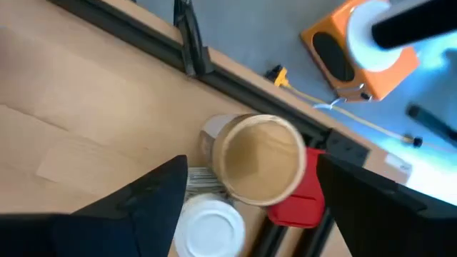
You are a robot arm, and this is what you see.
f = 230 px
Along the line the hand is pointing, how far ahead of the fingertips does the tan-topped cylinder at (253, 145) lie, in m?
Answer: Around 0.038 m
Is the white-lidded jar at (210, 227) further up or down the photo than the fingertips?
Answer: Down
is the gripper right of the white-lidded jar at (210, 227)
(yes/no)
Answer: Yes
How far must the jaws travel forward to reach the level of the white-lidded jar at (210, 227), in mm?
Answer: Around 20 mm
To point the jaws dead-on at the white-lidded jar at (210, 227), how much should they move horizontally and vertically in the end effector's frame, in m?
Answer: Left: 0.022 m and down: 0.054 m
